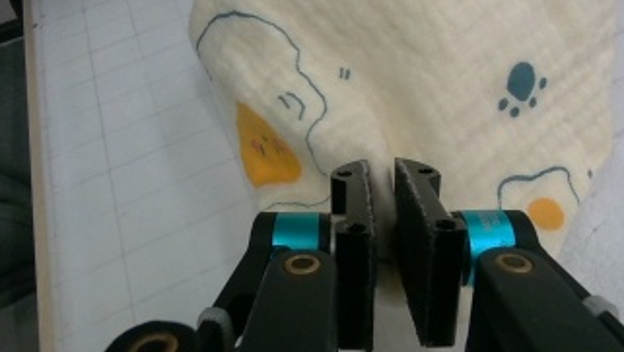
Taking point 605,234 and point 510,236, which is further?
point 605,234

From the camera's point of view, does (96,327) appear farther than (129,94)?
No

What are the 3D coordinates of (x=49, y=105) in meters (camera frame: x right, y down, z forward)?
(-0.120, -0.032, 0.200)

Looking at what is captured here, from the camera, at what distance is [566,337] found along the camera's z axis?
0.167 ft

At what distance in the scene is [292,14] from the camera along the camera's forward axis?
0.13 meters

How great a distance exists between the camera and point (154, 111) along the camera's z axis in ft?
0.61

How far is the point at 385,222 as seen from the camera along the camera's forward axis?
0.11 m

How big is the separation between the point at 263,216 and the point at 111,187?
0.10 meters

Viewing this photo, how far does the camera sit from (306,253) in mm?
72

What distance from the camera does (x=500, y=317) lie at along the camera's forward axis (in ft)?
0.20

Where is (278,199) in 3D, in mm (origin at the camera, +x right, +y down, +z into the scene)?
(-10, 7, 137)

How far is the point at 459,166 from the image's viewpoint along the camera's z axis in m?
0.12

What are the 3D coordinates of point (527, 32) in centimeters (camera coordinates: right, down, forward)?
(7.1, -4.8, 13.5)

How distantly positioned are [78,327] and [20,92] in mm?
260

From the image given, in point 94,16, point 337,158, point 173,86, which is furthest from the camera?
point 94,16

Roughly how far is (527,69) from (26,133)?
1.080 feet

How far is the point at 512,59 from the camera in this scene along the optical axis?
0.433 ft

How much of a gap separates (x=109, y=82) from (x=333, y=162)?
0.446 ft

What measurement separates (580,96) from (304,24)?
97mm

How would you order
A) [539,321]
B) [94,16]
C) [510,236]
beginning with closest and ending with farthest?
[539,321]
[510,236]
[94,16]

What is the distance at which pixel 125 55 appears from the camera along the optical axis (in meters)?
0.21

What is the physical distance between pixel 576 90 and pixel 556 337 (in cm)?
12.0

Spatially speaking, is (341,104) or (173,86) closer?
(341,104)
